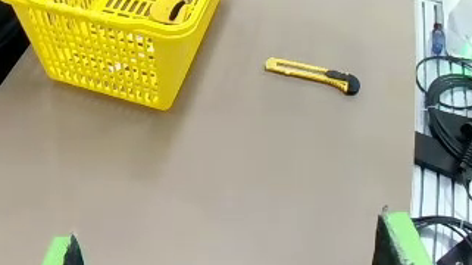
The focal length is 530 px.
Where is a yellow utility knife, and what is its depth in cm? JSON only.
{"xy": [338, 80], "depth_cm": 77.1}
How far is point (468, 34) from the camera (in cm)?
104.4
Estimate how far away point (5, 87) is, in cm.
74.5
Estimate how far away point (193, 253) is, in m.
0.592
